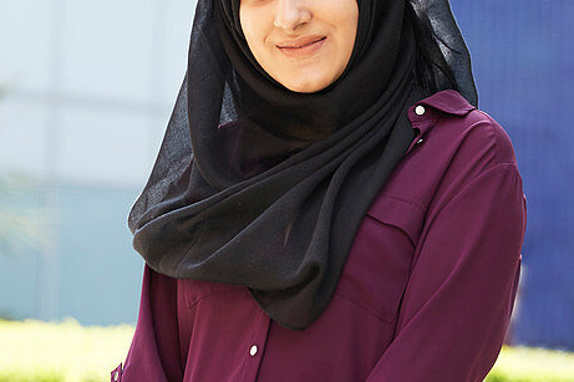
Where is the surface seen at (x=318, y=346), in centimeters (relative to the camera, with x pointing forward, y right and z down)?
(171, 4, 20)

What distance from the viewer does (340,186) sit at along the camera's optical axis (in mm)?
1732

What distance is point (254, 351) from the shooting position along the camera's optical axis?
174 centimetres

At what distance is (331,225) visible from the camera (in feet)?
5.61

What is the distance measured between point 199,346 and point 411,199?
1.18ft

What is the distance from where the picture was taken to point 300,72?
176 centimetres

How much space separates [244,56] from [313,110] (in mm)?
144

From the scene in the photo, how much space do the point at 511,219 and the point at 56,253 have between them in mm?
11921

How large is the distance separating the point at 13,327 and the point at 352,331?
5785 mm

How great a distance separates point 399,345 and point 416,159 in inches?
10.0

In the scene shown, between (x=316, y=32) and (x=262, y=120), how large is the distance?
17cm

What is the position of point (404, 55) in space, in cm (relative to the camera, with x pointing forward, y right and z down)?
(185, 16, -19)

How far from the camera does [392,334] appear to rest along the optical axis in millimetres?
1717

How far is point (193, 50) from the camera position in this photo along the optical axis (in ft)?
6.27

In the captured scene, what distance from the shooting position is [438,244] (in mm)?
1672

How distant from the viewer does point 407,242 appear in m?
1.73

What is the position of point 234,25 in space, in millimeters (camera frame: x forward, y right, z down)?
(1858, -72, -227)

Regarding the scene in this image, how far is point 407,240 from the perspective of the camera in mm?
1726
